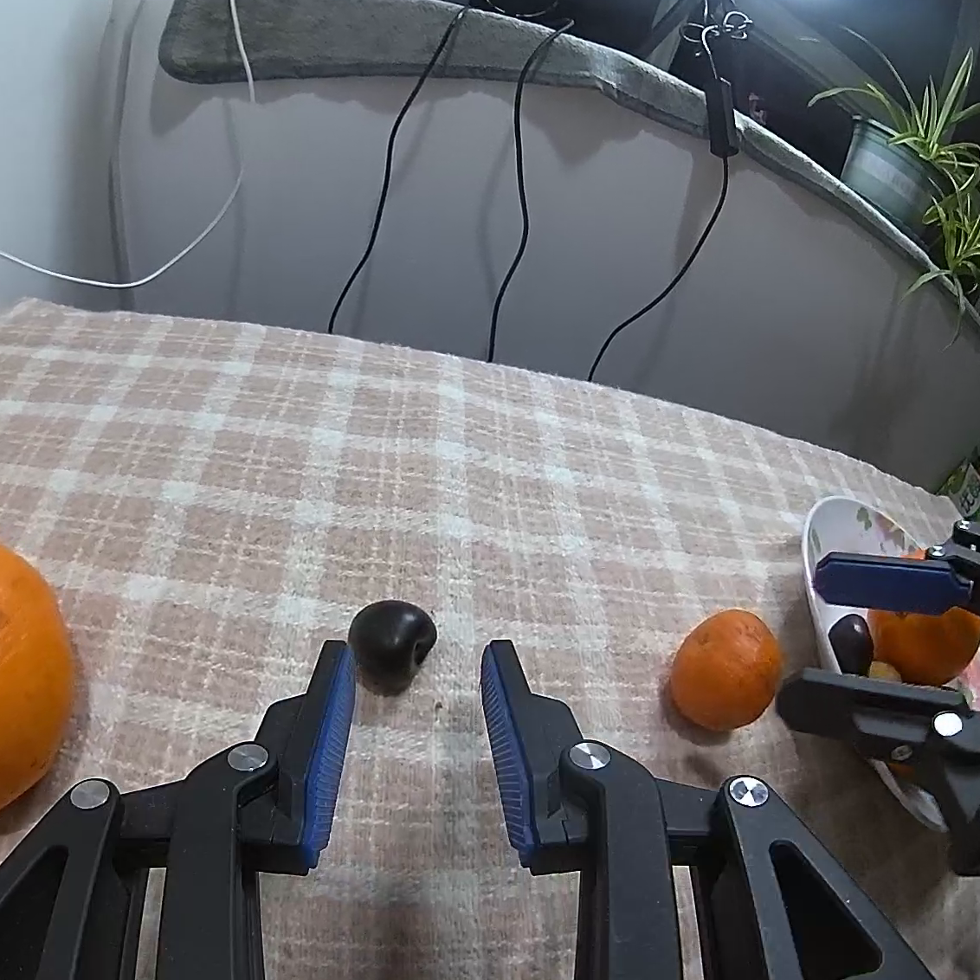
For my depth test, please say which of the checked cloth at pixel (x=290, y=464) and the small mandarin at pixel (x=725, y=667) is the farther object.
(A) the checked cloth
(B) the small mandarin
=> A
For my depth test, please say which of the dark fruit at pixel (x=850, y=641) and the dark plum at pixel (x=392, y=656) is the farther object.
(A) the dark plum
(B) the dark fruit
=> B
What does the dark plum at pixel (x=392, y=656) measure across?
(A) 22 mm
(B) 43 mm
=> A
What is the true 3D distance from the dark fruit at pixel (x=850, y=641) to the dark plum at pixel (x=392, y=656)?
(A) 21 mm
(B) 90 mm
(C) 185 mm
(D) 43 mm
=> C
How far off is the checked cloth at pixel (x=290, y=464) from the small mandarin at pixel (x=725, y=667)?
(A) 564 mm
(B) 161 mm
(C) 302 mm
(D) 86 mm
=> B
